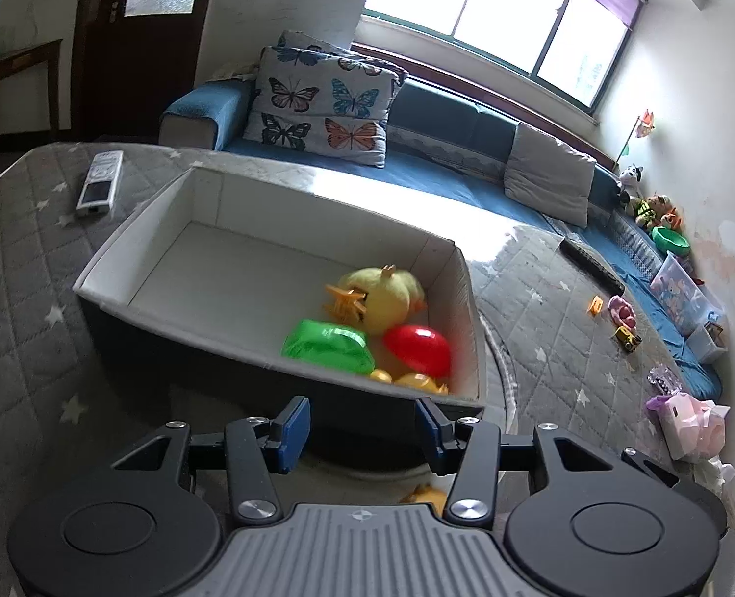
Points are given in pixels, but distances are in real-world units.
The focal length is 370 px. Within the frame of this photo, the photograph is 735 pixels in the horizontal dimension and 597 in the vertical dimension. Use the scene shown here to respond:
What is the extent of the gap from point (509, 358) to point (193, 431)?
309 mm

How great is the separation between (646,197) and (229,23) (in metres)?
2.762

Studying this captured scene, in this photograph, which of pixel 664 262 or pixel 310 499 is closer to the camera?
pixel 310 499

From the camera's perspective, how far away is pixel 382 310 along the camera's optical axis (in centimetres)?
29.6

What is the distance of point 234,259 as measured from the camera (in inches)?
13.33

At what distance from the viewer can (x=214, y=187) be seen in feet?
1.078

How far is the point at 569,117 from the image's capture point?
2.345 m

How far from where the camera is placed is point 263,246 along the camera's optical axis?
1.195 ft

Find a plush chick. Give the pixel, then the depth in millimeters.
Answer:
[386,298], 295 millimeters

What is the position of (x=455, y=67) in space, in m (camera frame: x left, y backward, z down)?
(-0.612, -2.112, -1.615)

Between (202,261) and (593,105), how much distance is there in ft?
10.917

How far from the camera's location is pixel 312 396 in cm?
21.7

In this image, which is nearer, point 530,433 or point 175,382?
point 175,382

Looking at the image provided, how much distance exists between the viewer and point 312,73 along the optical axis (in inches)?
52.54

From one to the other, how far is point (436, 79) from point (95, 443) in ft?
7.525

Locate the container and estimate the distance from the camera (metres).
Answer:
(116, 261), 0.224 metres

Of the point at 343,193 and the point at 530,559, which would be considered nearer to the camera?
the point at 530,559

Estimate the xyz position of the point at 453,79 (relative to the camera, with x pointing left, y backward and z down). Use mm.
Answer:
(-519, -1878, -1336)

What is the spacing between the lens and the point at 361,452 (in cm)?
24.6
